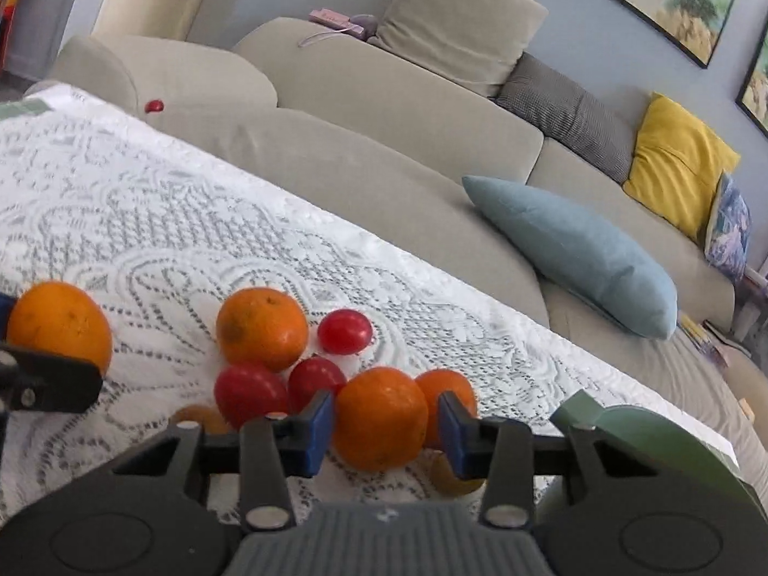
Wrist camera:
For a two-finger grasp, how wide is the reddish fruit located at x=346, y=330? Roughly is fine.
The width of the reddish fruit located at x=346, y=330 is 32mm.
What depth would a depth sensor at the camera report for the reddish fruit located at x=346, y=330? Roughly is fine.
From the lens, the reddish fruit located at x=346, y=330 is about 238mm away.
Let me know the depth of the blue cushion located at x=570, y=244. Roughly is fine.
From the viewpoint of this photo, the blue cushion located at x=570, y=244 is 625mm away.
What's the straight distance from the reddish fruit located at x=346, y=330 over to the blue cushion located at x=570, y=244? Roughly is fine.
Going straight from the reddish fruit located at x=346, y=330 to the blue cushion located at x=570, y=244 covers 518mm.
